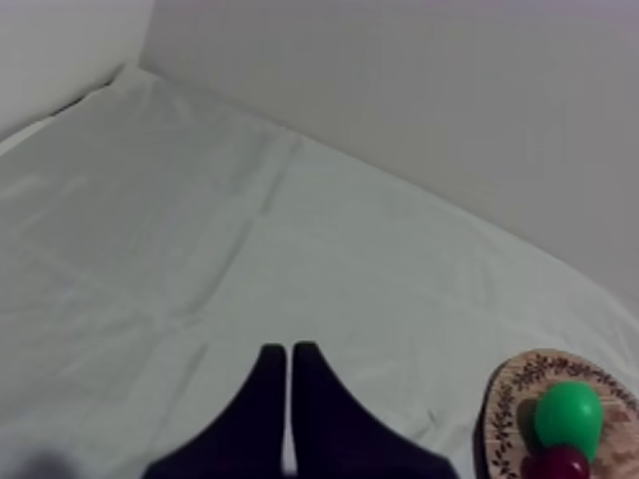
depth margin pixel (138, 144) over pixel (216, 393): 0.206 metres.
pixel (380, 446) range from camera: 0.073 metres.
pixel (290, 254) range from camera: 0.478 metres.
range offset pixel (486, 144) behind pixel (216, 245): 0.209 metres.
line length pixel (138, 144) to pixel (380, 446): 0.528 metres.
distance from pixel (216, 245) to pixel (290, 254): 0.073 metres.
depth to pixel (132, 368): 0.316 metres.
